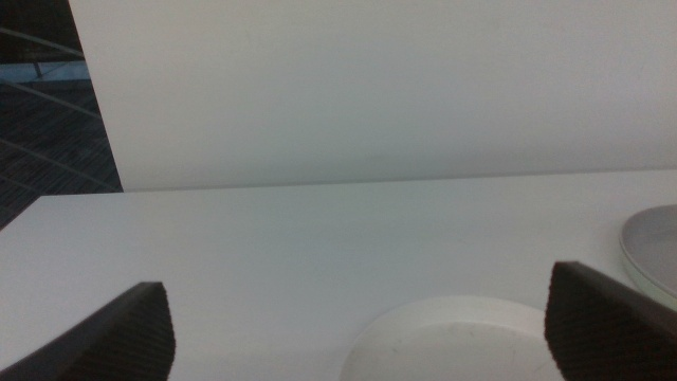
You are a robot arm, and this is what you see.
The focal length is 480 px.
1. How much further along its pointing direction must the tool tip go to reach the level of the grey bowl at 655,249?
295 millimeters.
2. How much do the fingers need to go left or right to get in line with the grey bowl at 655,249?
Right: 289 millimeters.
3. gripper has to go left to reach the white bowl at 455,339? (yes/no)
No.
